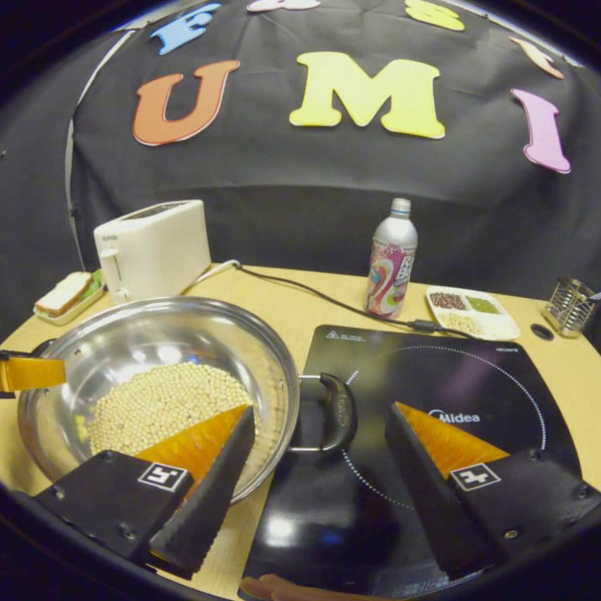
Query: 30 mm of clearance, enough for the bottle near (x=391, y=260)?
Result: no
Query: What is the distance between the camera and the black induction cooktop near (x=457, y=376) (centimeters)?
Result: 23.8 cm
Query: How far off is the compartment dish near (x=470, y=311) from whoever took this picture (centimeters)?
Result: 41.4 cm
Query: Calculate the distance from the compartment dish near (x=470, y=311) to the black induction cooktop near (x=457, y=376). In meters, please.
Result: 0.226 m
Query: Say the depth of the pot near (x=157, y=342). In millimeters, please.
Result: 269 mm
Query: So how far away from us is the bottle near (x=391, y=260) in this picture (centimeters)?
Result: 36.1 cm
